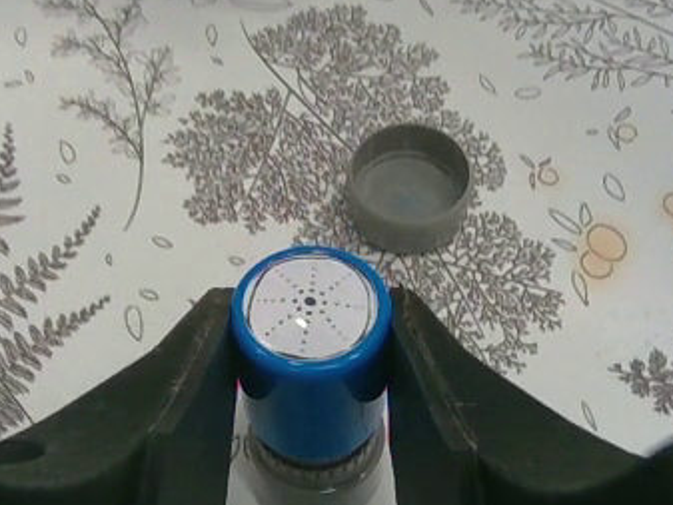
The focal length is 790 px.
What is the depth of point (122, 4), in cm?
26.0
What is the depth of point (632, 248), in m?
0.206
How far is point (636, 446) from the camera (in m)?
0.180
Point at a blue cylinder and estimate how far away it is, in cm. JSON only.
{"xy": [312, 304], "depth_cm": 13.1}
